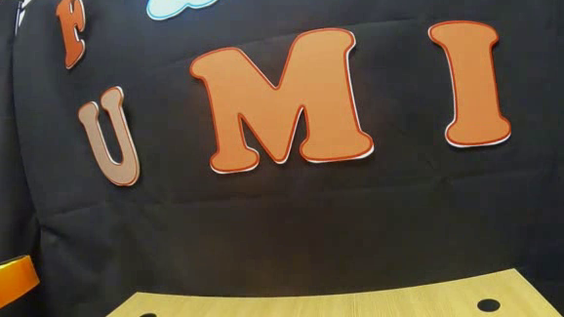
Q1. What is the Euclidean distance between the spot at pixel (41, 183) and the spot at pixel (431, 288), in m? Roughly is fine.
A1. 1.21 m.

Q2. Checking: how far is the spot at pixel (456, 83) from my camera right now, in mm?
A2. 560 mm.

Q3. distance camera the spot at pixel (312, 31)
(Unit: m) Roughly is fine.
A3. 0.60 m.

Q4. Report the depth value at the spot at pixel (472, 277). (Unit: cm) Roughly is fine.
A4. 64 cm.

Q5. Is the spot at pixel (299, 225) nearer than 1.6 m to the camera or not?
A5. Yes.

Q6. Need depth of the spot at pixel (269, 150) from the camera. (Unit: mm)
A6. 655 mm.

